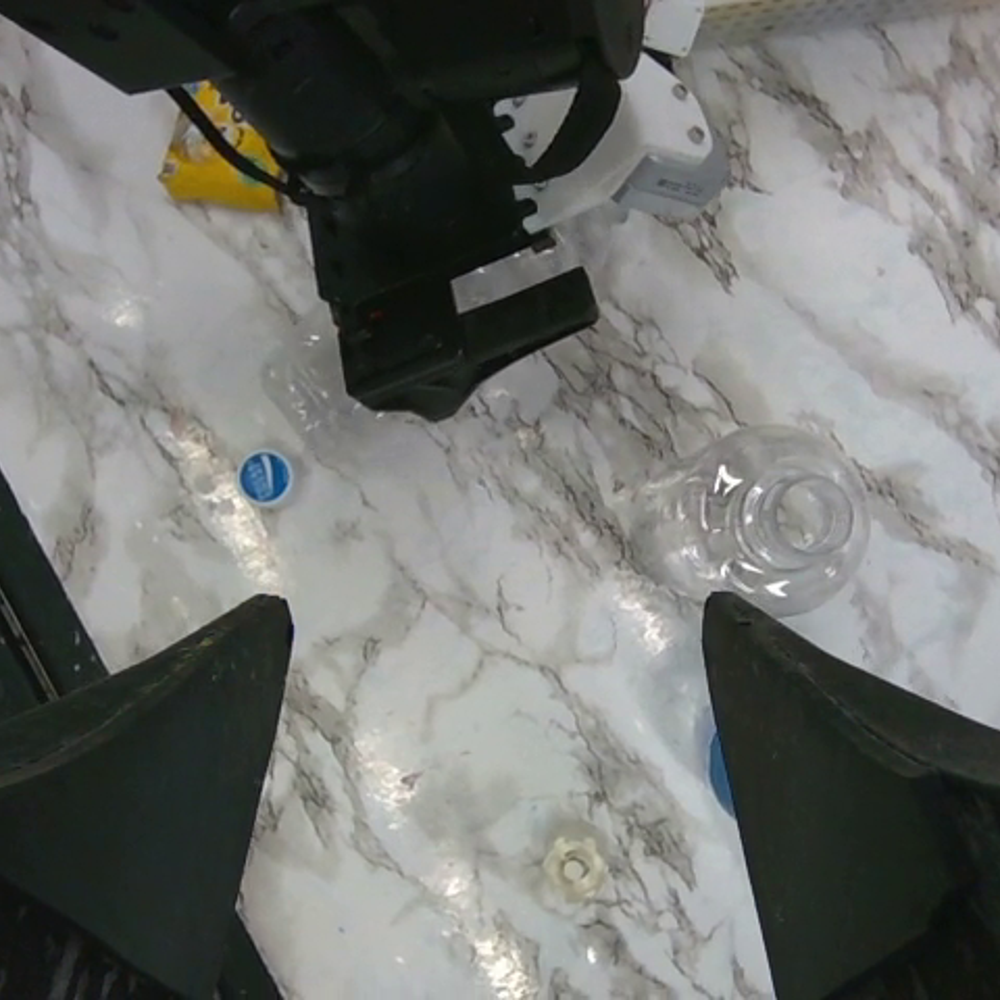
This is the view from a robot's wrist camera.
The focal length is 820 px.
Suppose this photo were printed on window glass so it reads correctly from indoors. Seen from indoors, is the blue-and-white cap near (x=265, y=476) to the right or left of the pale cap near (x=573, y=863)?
Left

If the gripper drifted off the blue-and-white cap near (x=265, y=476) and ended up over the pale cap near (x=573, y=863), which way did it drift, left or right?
Right

